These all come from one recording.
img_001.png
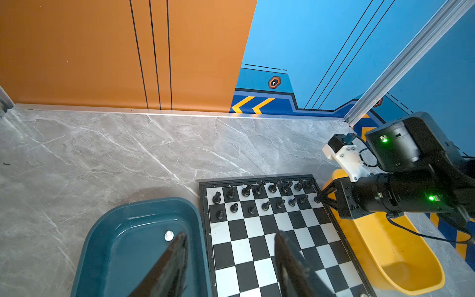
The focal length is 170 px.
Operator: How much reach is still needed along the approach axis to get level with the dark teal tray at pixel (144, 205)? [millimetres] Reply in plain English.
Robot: I'd say 152 mm.
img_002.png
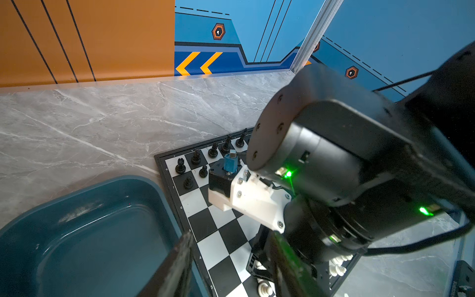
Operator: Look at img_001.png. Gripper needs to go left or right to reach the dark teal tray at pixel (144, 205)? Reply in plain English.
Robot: Left, judging by the image.
